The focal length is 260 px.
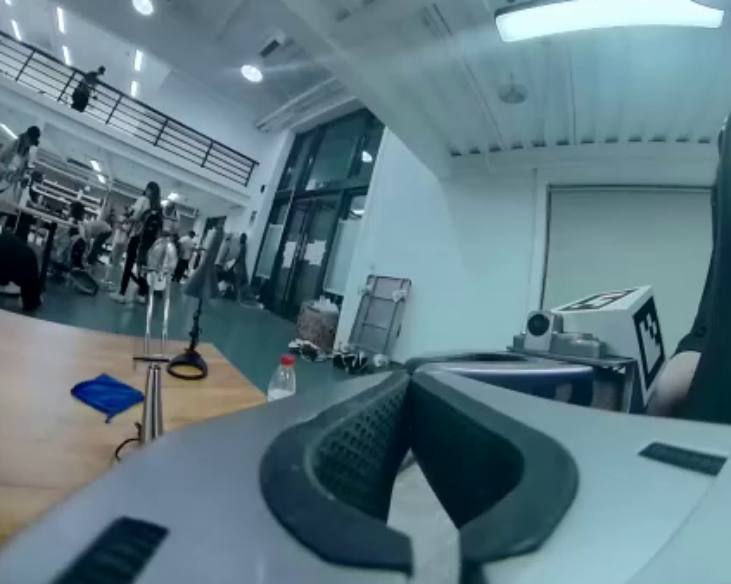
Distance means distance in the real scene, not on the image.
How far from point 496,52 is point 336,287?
3449 millimetres

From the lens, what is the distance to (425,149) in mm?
2253

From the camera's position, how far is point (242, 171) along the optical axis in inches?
209.78

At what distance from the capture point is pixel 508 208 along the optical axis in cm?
228.6

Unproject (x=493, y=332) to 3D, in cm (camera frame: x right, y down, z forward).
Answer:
(119.7, 41.7, 230.9)

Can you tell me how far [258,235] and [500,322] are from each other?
15.948 ft

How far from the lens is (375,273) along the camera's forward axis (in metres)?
3.18

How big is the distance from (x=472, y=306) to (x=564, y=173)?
1.66 m

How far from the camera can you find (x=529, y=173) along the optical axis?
215.9 cm

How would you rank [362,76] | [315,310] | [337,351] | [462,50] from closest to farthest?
[462,50], [362,76], [337,351], [315,310]

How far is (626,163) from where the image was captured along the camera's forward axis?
1527 mm

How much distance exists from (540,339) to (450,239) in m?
2.67

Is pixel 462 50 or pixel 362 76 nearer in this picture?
pixel 462 50

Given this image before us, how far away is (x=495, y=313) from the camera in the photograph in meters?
2.31

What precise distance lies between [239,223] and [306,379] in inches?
176.17

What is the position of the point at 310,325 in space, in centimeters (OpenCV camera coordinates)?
(-74.2, 45.7, 355.8)

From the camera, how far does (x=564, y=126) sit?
62.62 inches

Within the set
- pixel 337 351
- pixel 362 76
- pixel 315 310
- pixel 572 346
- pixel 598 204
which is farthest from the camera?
pixel 315 310

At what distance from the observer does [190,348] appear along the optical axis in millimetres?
950

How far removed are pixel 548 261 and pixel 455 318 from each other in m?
1.09

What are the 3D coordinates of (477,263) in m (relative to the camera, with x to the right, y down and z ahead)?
(1.122, -0.268, 2.448)

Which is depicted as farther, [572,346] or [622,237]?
[622,237]

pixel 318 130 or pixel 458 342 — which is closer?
pixel 458 342
